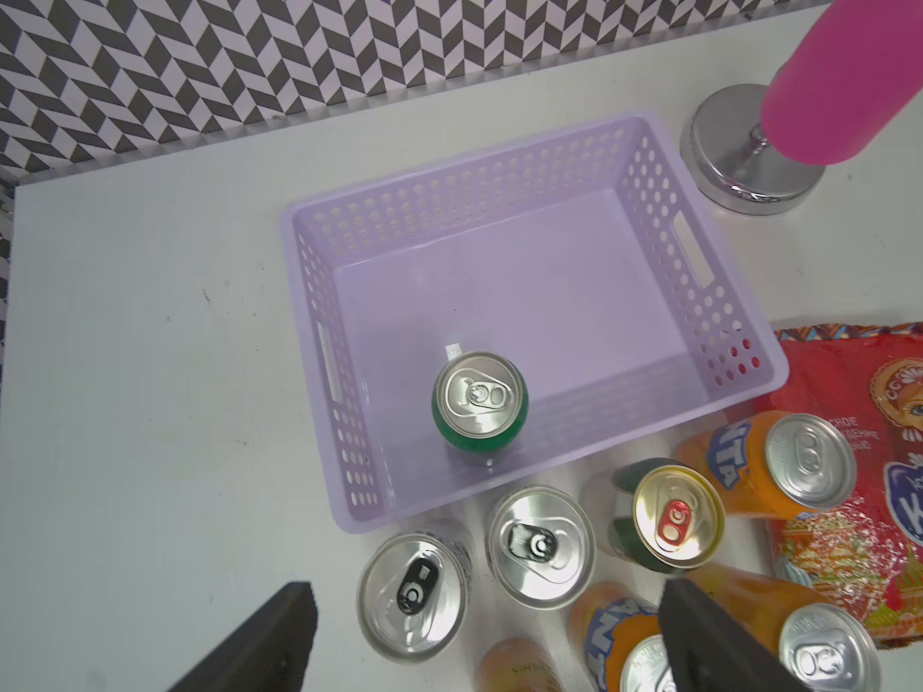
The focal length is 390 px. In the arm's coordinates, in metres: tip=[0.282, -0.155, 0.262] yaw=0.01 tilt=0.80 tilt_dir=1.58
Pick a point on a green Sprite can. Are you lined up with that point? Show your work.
Green Sprite can: pixel (479, 395)
Going straight down, the gripper lands at: (465, 531)
Gap right in the image ~ 0.011 m
Gap up in the image ~ 0.081 m
Image right, in the arm's axes = (cos(yaw), sin(yaw)) = (cos(0.01), sin(0.01)) = (1.000, 0.010)
Image up, in the arm's axes = (-sin(yaw), cos(yaw)) = (-0.010, 1.000)
Move = gap right * image right + gap up * image up = 0.011 * (1.000, 0.010) + 0.081 * (-0.010, 1.000) = (0.010, 0.081) m
New position = tip + move = (0.282, -0.155) + (0.010, 0.081) = (0.292, -0.074) m
Length of the move = sqrt(0.010**2 + 0.081**2) = 0.082 m
Lined up (within 0.02 m)? 0.082 >= 0.02, so no
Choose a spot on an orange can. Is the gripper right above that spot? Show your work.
Orange can: pixel (776, 462)
Going straight down, the gripper lands at: (465, 531)
Gap right in the image ~ 0.188 m
Gap up in the image ~ 0.041 m
Image right, in the arm's axes = (cos(yaw), sin(yaw)) = (cos(0.01), sin(0.01)) = (1.000, 0.010)
Image up, in the arm's axes = (-sin(yaw), cos(yaw)) = (-0.010, 1.000)
Move = gap right * image right + gap up * image up = 0.188 * (1.000, 0.010) + 0.041 * (-0.010, 1.000) = (0.188, 0.043) m
New position = tip + move = (0.282, -0.155) + (0.188, 0.043) = (0.470, -0.112) m
Length of the move = sqrt(0.188**2 + 0.043**2) = 0.193 m
Lined up (within 0.02 m)? 0.193 >= 0.02, so no
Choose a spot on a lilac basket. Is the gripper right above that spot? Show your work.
Lilac basket: pixel (545, 251)
Going straight down, the gripper lands at: (465, 531)
Gap right in the image ~ 0.087 m
Gap up in the image ~ 0.253 m
Image right, in the arm's axes = (cos(yaw), sin(yaw)) = (cos(0.01), sin(0.01)) = (1.000, 0.010)
Image up, in the arm's axes = (-sin(yaw), cos(yaw)) = (-0.010, 1.000)
Move = gap right * image right + gap up * image up = 0.087 * (1.000, 0.010) + 0.253 * (-0.010, 1.000) = (0.084, 0.254) m
New position = tip + move = (0.282, -0.155) + (0.084, 0.254) = (0.366, 0.099) m
Length of the move = sqrt(0.084**2 + 0.254**2) = 0.268 m
Lined up (within 0.02 m)? 0.268 >= 0.02, so no
